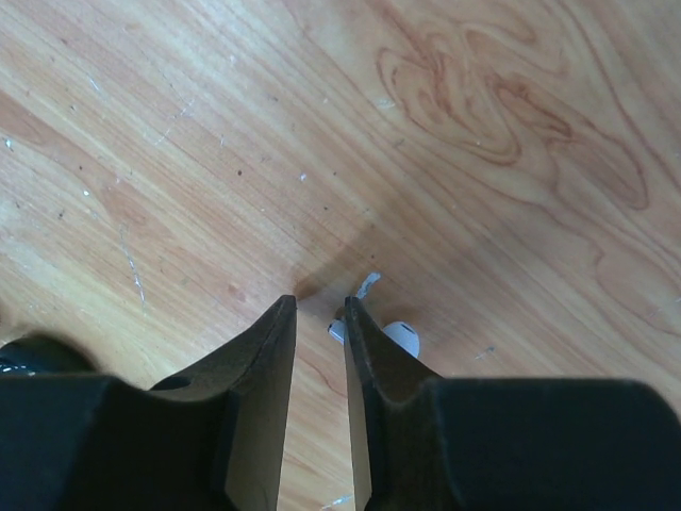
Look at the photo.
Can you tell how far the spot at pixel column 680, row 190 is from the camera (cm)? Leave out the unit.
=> 10.8
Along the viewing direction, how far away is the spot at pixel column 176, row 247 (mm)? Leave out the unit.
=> 152
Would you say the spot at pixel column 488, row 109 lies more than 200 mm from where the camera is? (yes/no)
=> no
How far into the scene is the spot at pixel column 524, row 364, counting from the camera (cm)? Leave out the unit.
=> 15.1
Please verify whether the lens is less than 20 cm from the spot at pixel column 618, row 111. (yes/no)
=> yes
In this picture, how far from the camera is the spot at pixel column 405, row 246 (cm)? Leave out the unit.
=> 13.3
